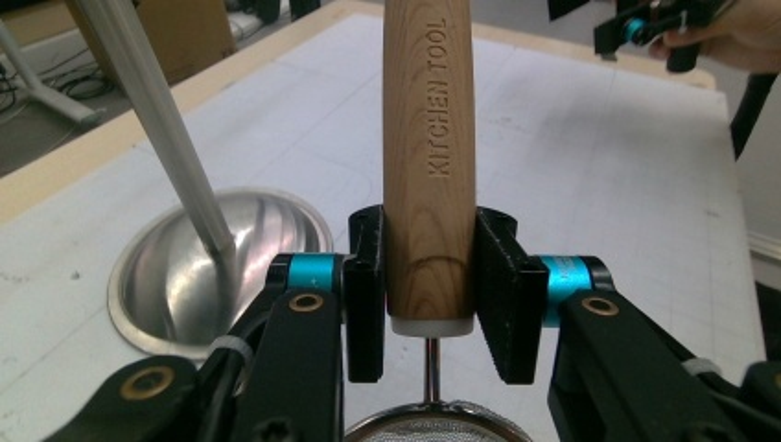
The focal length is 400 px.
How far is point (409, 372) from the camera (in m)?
0.228
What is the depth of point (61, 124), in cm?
150.7
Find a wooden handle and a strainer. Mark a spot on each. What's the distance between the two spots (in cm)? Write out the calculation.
Wooden handle: pixel (426, 61), depth: about 8.2 cm
Strainer: pixel (457, 420), depth: about 9.1 cm
Gap across the image: about 7.9 cm
Depth gap = 9.1 - 8.2 = 0.9 cm
Straight-line distance = sqrt(gap across the image^2 + depth gap^2) = sqrt(7.9^2 + 0.9^2) = 8.0 cm
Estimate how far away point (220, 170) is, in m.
0.350
